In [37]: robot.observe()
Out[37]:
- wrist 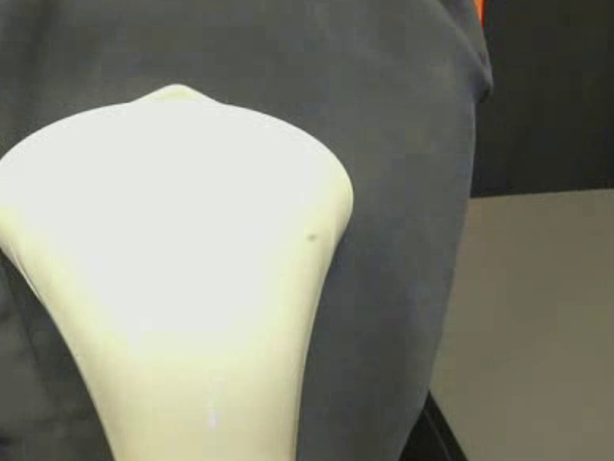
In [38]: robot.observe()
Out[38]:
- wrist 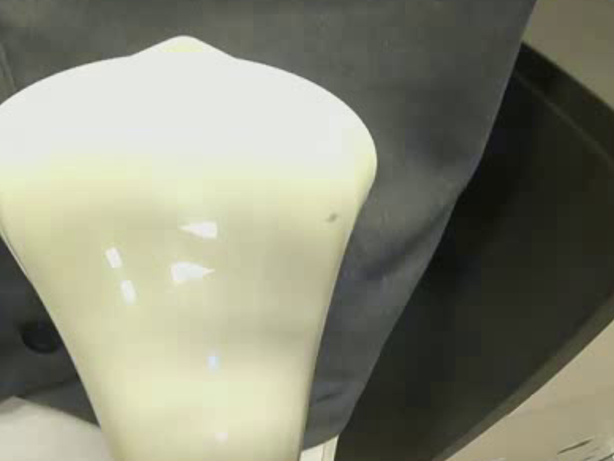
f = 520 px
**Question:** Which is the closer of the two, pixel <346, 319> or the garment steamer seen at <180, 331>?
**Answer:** the garment steamer seen at <180, 331>

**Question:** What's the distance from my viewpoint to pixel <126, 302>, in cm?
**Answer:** 10.4 centimeters

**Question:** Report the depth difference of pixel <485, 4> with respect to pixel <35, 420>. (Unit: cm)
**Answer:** -7.5 centimeters

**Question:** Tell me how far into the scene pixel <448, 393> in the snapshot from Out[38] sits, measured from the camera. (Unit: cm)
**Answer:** 24.2 centimeters

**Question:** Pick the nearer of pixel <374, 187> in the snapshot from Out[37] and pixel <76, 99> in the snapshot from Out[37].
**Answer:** pixel <76, 99> in the snapshot from Out[37]

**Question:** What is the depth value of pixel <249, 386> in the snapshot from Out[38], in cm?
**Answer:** 10.8 centimeters

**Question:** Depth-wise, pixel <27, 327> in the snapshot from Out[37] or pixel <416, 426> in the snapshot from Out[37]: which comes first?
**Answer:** pixel <27, 327> in the snapshot from Out[37]

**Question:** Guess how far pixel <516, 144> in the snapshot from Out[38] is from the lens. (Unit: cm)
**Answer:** 18.4 centimeters

